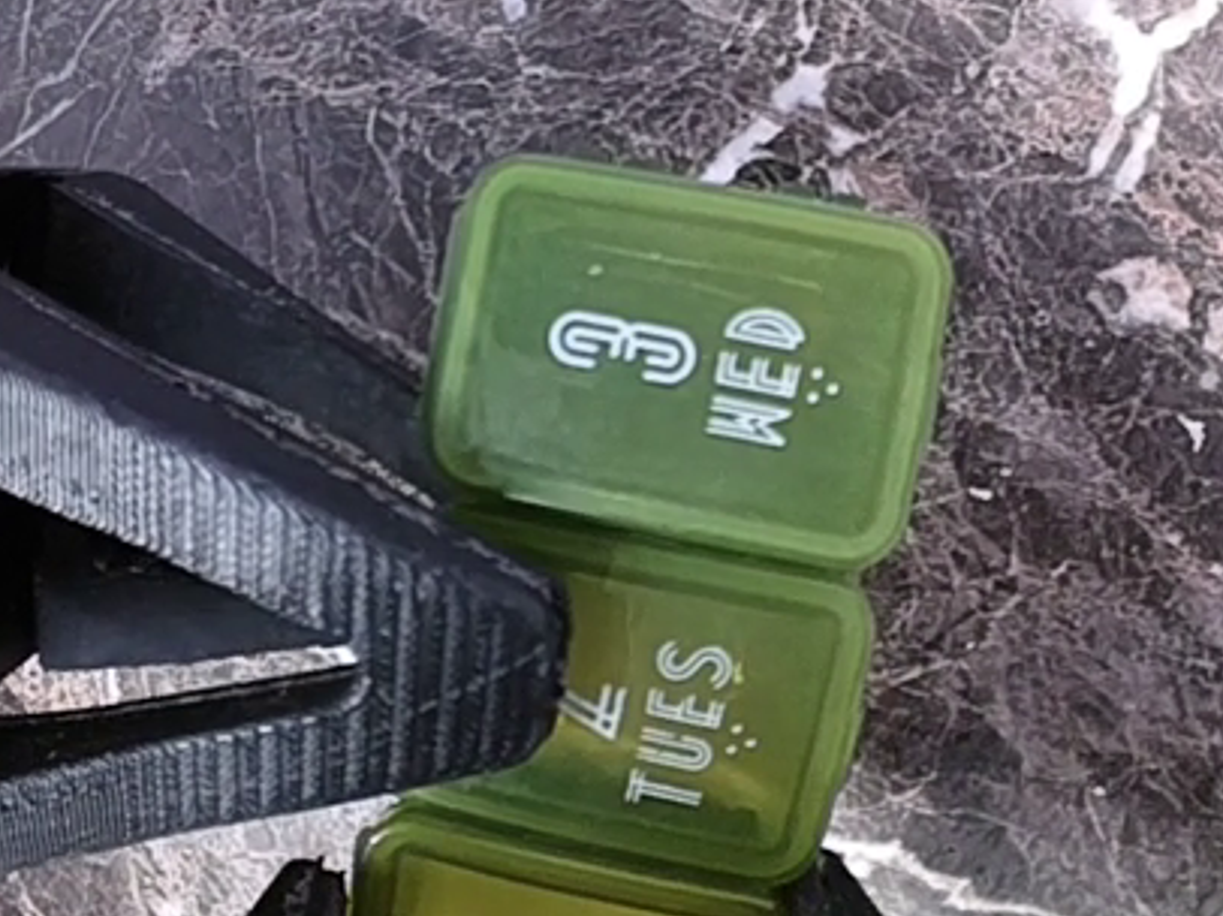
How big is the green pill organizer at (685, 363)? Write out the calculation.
Real size ~ 4.0 cm
Edges: (440, 323), (931, 405)
Size in pixels = sqrt((931 - 440)**2 + (405 - 323)**2) = 498 px
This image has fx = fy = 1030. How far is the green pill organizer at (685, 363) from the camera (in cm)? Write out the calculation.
Depth = focal length * real size / size in pixels = 1030 * 4.0 / 498 = 8.3 cm
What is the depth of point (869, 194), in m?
0.16
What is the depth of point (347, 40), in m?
0.20
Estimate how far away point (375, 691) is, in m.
0.08
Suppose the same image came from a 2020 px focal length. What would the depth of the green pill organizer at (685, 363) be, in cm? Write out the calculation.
Depth = focal length * real size / size in pixels = 2020 * 4.0 / 498 = 16.2 cm
